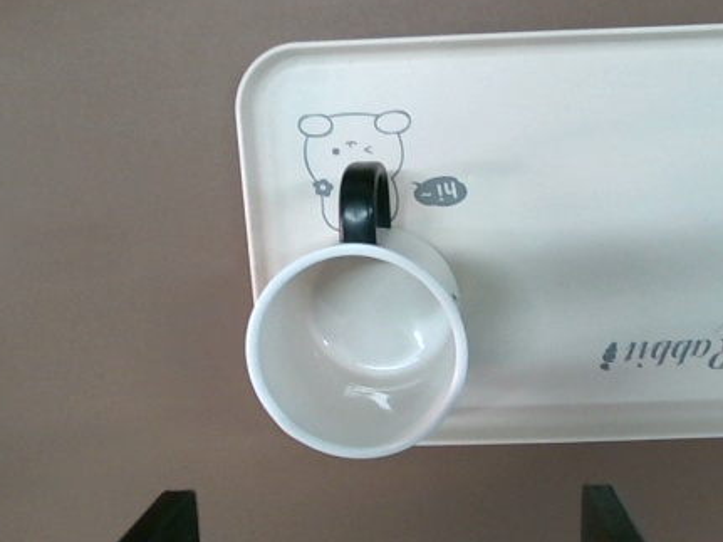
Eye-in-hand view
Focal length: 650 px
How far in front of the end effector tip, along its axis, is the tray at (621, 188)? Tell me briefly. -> Estimated 0.188 m.
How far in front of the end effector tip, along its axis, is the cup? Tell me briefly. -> Estimated 0.199 m.
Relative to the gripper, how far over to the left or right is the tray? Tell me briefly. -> It comes to 0.109 m right.
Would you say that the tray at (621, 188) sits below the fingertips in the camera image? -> No.
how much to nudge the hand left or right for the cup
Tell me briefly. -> About 0.034 m left.
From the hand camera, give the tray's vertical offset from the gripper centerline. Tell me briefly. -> I'd say 0.082 m up.
